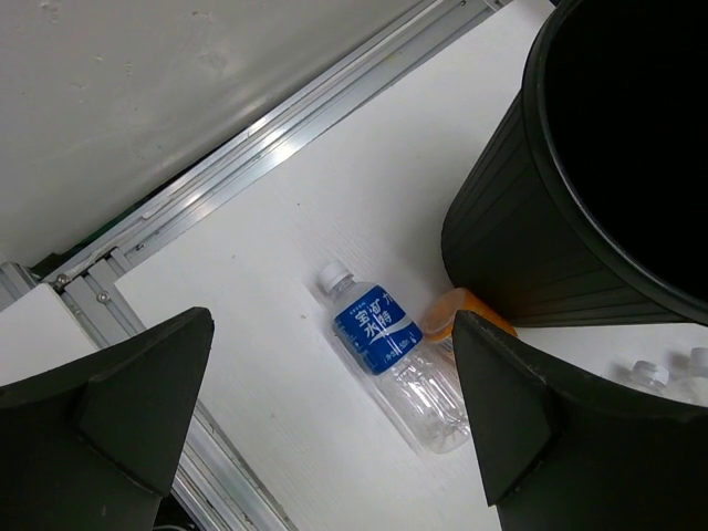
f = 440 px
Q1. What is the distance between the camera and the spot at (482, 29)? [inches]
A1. 22.2

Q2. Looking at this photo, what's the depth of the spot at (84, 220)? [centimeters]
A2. 48.3

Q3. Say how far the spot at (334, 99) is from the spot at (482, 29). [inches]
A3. 8.7

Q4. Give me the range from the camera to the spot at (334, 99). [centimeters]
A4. 53.2

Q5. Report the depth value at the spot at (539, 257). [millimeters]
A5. 288

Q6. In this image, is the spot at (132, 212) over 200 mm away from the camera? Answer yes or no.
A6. yes

